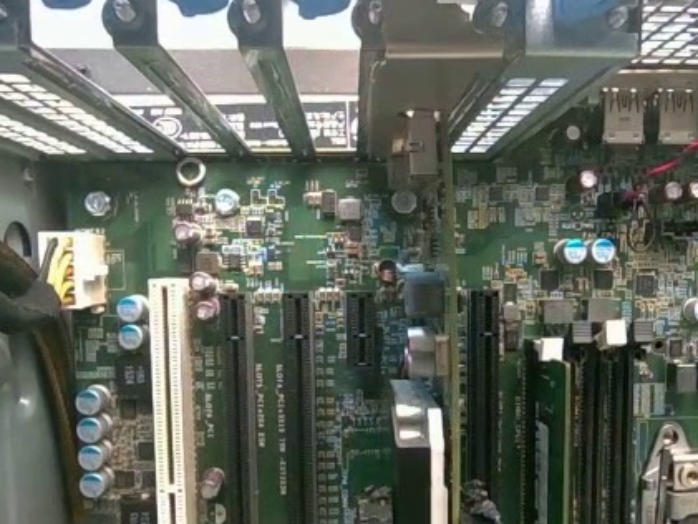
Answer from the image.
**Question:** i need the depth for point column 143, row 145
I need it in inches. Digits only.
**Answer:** 7.7

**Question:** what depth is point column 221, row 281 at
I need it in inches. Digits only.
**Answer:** 8.6

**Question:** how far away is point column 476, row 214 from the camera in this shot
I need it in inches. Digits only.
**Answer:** 8.6

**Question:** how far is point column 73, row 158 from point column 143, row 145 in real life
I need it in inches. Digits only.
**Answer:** 1.2

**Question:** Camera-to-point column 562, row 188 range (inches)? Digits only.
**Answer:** 8.6

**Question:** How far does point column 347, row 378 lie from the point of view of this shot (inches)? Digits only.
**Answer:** 8.6

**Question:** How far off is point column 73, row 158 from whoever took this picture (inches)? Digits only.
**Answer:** 8.4

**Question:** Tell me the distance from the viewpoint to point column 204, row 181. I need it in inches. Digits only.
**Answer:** 8.7

